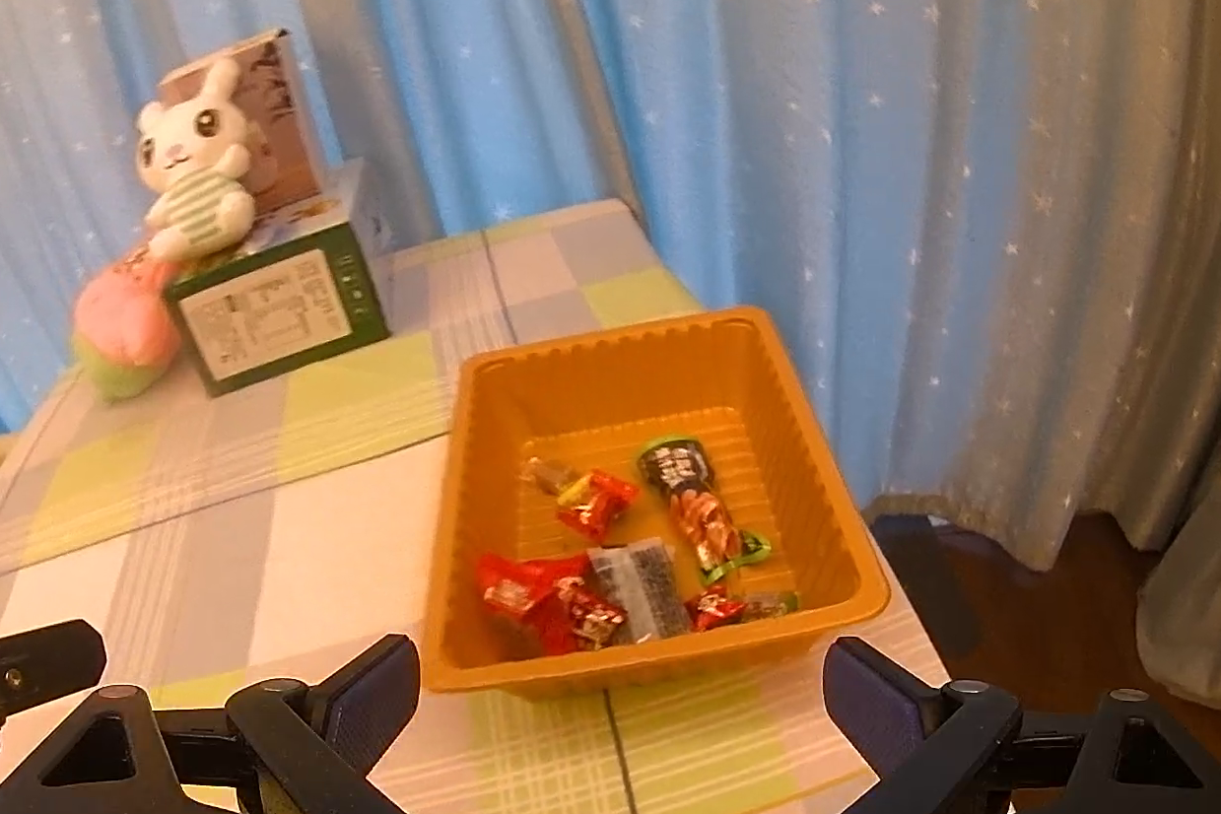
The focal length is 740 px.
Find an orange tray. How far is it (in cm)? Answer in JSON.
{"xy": [713, 377], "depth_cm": 51.6}
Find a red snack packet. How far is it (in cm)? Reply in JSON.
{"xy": [593, 497], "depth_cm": 44.5}
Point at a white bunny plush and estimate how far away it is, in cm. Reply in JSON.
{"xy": [193, 155], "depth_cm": 56.1}
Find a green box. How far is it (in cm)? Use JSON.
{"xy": [270, 305], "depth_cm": 62.9}
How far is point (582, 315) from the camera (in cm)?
65.7
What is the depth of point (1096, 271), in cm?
86.8
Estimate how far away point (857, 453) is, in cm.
122.6
